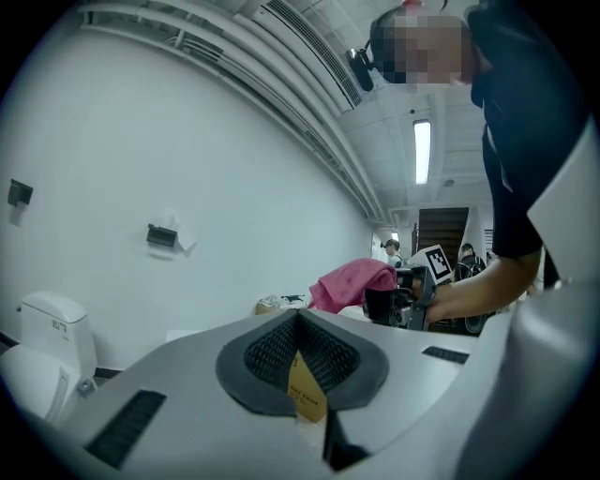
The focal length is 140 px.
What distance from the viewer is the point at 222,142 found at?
89.9cm

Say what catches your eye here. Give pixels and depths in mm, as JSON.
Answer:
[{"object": "cloth", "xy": [353, 282], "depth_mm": 194}]

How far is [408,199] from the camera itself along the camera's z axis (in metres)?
2.518

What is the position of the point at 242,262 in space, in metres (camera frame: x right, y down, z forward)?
(-0.436, 0.186, 1.061)

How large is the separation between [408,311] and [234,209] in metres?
1.113

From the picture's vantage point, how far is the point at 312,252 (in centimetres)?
173.4

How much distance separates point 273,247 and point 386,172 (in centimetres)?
237.8

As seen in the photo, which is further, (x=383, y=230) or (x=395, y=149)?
(x=383, y=230)

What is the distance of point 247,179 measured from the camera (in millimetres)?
1083

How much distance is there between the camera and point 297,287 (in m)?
1.541

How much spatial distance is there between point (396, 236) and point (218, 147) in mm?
5357

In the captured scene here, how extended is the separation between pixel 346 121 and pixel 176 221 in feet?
6.908

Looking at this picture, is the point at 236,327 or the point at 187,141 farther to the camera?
the point at 187,141

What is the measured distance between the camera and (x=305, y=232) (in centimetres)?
161.8

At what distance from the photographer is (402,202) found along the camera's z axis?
2791 millimetres

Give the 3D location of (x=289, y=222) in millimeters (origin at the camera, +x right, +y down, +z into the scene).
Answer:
(-89, -171, 1435)

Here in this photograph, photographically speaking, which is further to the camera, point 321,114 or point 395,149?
point 395,149

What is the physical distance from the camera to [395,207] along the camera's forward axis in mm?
2859
